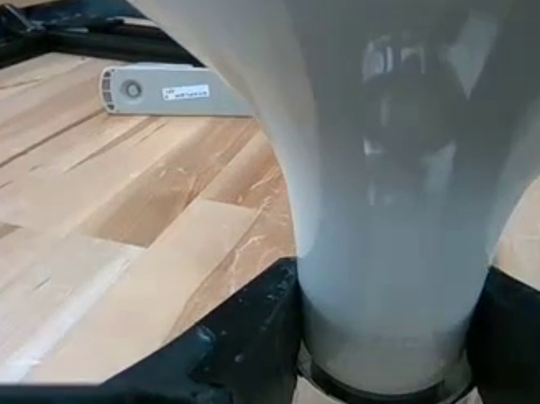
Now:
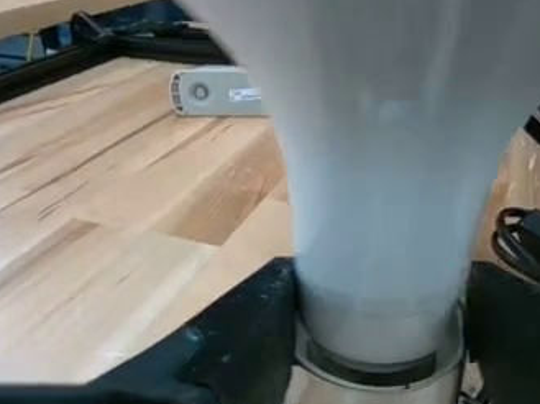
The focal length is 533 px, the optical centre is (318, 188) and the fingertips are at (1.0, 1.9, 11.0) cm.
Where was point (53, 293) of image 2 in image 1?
out of view
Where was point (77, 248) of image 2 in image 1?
out of view
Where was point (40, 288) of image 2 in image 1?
out of view
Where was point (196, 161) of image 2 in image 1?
[125, 161]
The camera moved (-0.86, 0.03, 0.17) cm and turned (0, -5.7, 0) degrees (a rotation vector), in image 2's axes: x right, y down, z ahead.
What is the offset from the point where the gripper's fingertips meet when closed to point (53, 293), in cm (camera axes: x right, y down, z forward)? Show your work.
Same point in image 1: out of view, so can't triangulate
Depth ≈ 23.0 cm
Right of the camera = (x - centre x) * depth / focal length = (53 - 318) * 23.0 / 533 = -11.4 cm
Down from the camera = (y - centre y) * depth / focal length = (293 - 188) * 23.0 / 533 = 4.5 cm
Offset = (right, down, depth) - fingertips = (-11.4, 4.5, 23.0) - (1.0, 1.9, 11.0) = (-12.4, 2.6, 12.0) cm
Between the fingers? no
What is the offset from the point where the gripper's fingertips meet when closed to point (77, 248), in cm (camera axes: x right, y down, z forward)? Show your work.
Same point in image 1: out of view, so can't triangulate
Depth ≈ 25.9 cm
Right of the camera = (x - centre x) * depth / focal length = (77 - 318) * 25.9 / 533 = -11.7 cm
Down from the camera = (y - centre y) * depth / focal length = (248 - 188) * 25.9 / 533 = 2.9 cm
Offset = (right, down, depth) - fingertips = (-11.7, 2.9, 25.9) - (1.0, 1.9, 11.0) = (-12.7, 1.0, 14.9) cm
Between the fingers? no
